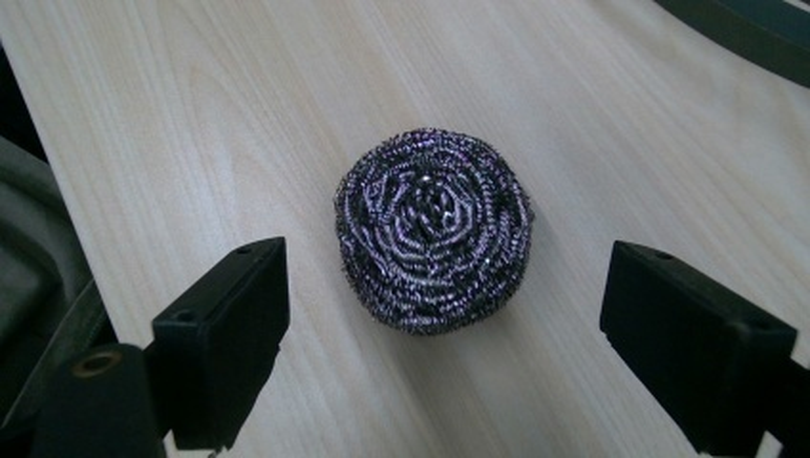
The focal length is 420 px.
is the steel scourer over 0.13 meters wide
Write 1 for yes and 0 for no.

0

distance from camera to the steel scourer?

about 0.113 meters

